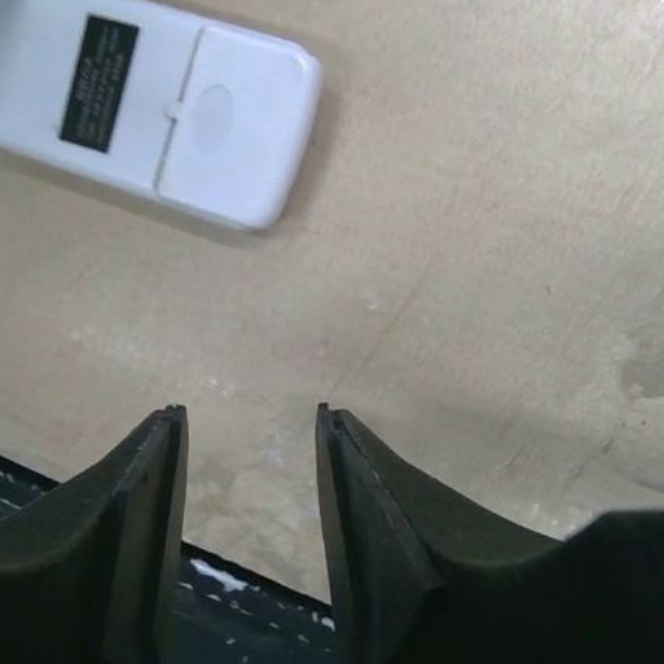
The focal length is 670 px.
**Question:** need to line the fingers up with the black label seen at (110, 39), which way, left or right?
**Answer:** Left

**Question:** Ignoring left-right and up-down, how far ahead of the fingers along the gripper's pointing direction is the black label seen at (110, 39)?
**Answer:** 10.3 cm

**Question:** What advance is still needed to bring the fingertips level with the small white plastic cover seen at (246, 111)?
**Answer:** 8.2 cm

